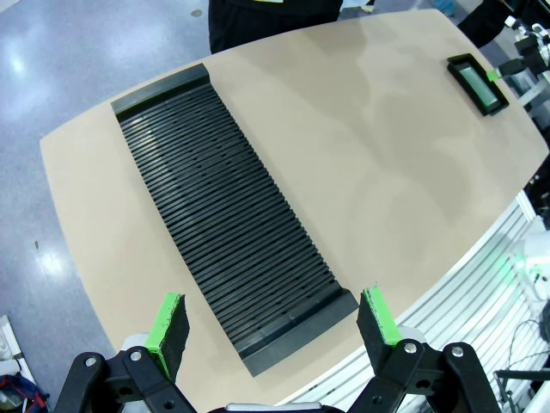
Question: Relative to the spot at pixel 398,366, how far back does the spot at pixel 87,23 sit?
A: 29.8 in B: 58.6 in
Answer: B

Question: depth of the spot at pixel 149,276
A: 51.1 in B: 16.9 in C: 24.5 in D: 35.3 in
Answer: B

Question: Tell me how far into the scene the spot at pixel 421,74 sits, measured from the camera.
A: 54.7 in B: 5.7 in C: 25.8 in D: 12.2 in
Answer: C

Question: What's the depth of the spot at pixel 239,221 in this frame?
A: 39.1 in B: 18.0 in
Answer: B

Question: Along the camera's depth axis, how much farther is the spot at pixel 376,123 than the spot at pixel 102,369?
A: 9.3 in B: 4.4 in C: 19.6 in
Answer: C

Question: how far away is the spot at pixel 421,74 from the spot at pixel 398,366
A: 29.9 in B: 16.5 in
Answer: A

